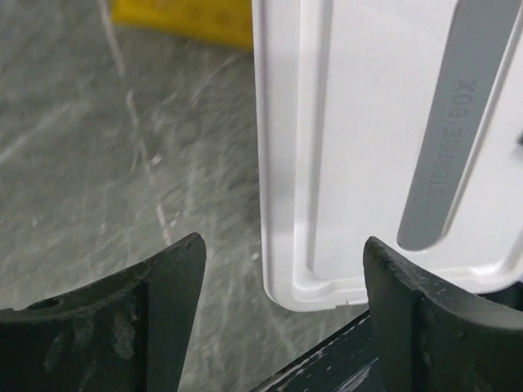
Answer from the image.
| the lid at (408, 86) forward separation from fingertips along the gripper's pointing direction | 0.073 m |
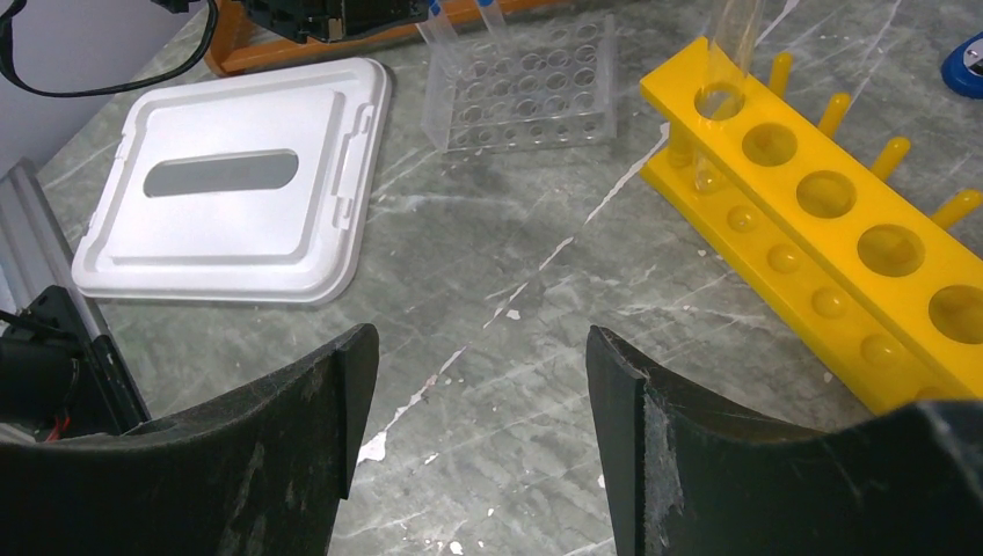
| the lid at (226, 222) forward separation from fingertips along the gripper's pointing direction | 0.215 m |
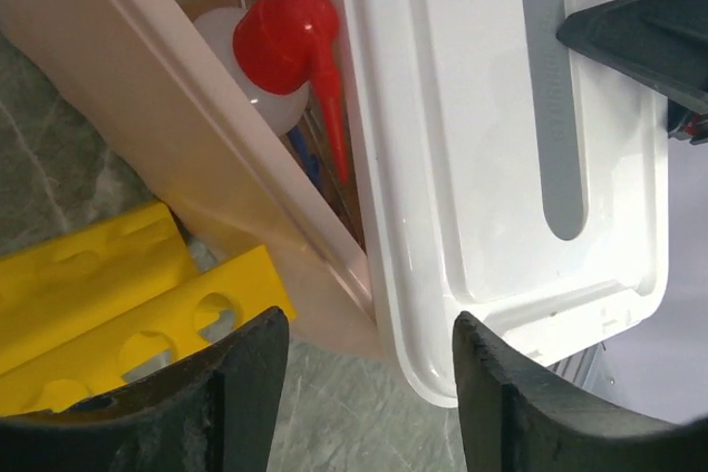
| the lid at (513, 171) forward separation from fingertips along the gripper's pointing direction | 0.088 m |
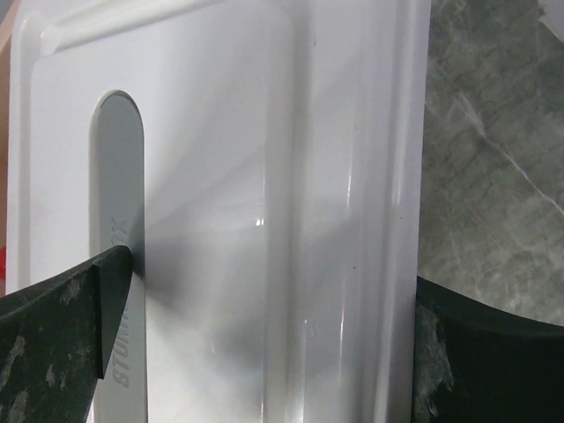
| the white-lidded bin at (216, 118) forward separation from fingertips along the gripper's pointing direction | 0.020 m |
